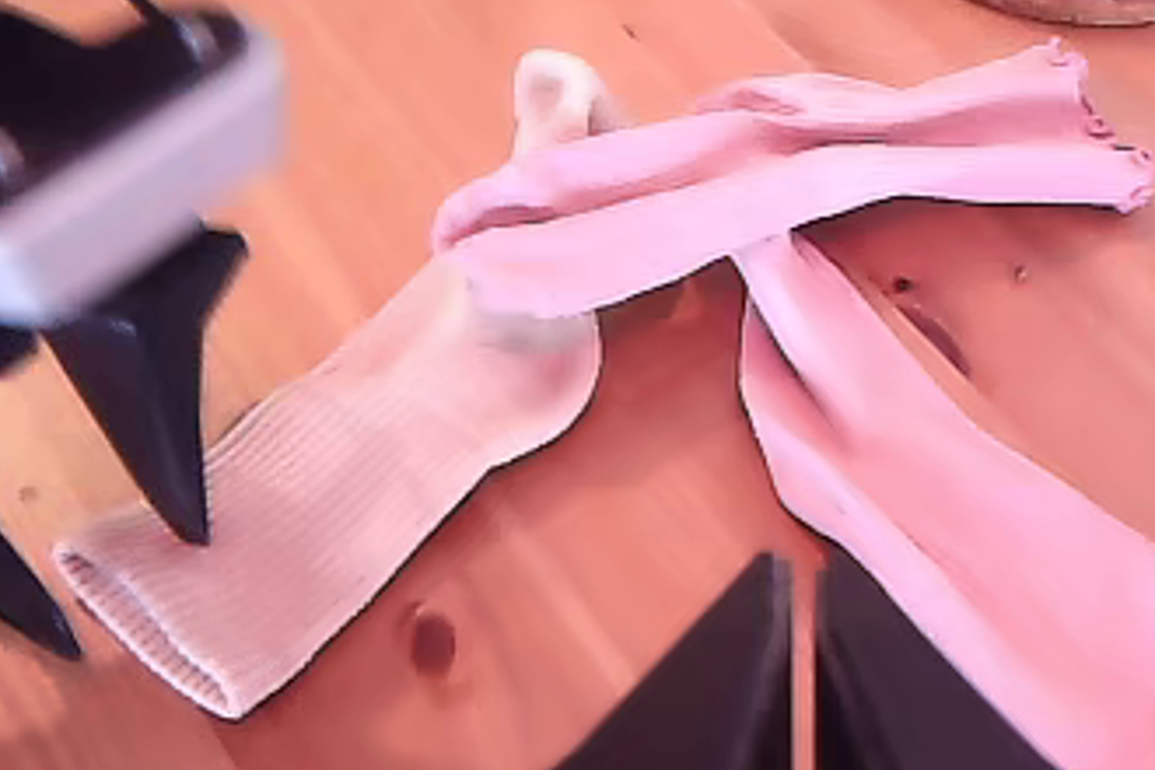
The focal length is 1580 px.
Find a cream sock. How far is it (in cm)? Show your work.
Pixel: (337, 456)
Opposite edges: (130, 646), (559, 319)
Apparent size = √((559 - 130)² + (646 - 319)²) = 539 px
Physical size ≈ 14.0 cm
Distance from the camera = focal length × physical size / apparent size = 1580 × 14.0 / 539 = 41.0 cm
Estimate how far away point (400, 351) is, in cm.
46.0
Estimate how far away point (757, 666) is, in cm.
10.7
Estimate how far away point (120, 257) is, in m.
0.28
